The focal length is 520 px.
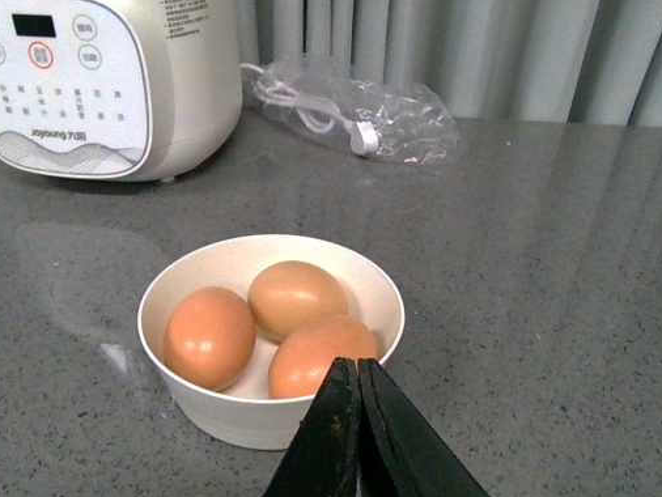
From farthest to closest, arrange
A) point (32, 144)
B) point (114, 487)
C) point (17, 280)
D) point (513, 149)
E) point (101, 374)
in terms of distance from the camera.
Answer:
point (513, 149) > point (32, 144) > point (17, 280) > point (101, 374) > point (114, 487)

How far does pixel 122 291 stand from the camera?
1.027 ft

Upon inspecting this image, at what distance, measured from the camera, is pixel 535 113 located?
2.150 feet

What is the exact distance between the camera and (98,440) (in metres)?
0.22

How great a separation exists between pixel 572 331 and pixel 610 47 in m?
0.46

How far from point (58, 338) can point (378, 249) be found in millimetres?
211

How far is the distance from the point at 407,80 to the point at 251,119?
0.19 meters

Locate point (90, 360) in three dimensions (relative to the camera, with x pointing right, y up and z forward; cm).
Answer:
(-12.4, -5.8, 26.0)

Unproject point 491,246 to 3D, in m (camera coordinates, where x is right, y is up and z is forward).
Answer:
(0.115, 0.001, 0.381)

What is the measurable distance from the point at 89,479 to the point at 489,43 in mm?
587

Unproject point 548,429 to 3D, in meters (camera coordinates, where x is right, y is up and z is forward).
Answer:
(0.098, -0.082, 0.239)

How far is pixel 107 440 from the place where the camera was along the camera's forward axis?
0.22m

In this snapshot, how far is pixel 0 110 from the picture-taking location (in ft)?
1.24

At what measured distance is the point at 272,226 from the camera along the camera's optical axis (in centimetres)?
39.0

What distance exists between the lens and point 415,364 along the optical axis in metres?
0.27

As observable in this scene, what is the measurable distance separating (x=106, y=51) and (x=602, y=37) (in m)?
0.55

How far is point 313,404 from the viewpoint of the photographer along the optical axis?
8.5 cm

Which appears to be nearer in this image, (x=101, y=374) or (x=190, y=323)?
(x=190, y=323)

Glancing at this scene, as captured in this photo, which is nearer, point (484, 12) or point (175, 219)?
point (175, 219)

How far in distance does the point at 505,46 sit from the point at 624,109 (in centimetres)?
16.7

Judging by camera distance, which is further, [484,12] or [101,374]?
[484,12]

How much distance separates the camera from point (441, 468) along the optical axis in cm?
7.0

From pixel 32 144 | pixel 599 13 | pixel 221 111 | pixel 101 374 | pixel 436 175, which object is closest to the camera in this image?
pixel 101 374
